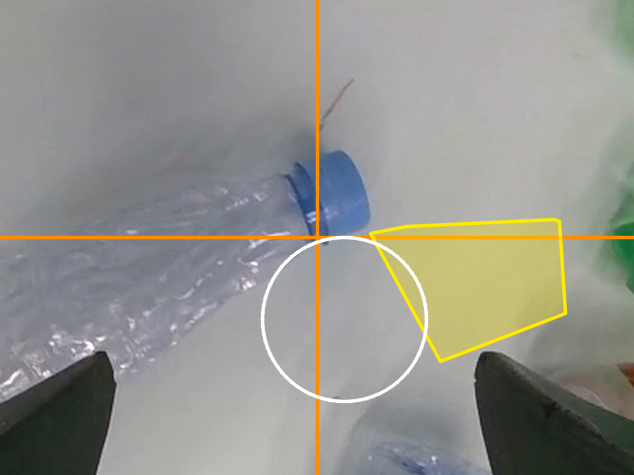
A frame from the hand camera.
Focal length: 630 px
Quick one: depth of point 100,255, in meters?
0.24 m.
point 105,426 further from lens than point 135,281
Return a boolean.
False
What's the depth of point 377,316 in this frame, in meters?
0.27 m.
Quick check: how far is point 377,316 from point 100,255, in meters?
0.12 m.
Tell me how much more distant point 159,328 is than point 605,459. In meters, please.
0.16 m.
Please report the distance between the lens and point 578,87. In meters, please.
0.29 m.
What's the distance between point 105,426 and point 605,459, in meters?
0.11 m.
